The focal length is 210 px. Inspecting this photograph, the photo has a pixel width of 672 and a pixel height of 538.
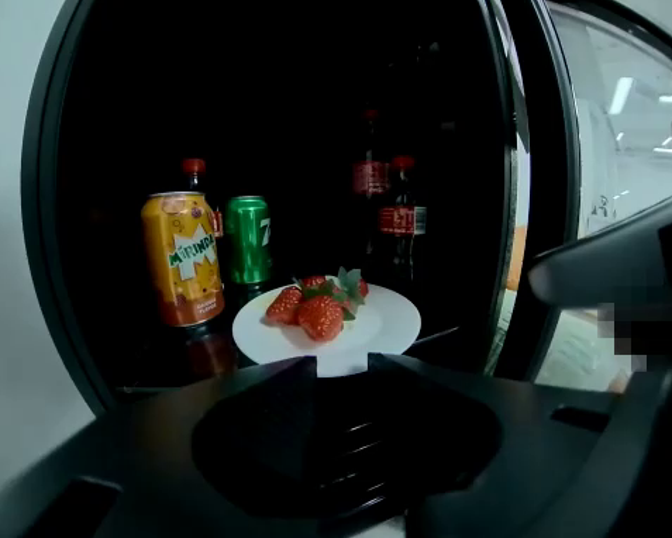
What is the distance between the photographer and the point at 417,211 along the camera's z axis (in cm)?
22.3

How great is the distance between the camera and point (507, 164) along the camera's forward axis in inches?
6.34

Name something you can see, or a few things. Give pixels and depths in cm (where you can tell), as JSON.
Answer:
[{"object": "orange soda can", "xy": [183, 258], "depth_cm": 14.1}, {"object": "green can", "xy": [250, 240]}, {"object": "glass fridge door", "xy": [550, 165]}]

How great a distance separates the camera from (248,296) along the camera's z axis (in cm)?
22.8

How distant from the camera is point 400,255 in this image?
0.809ft

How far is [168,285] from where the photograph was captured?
140 millimetres

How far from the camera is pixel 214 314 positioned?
6.57 inches

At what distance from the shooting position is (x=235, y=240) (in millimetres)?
239
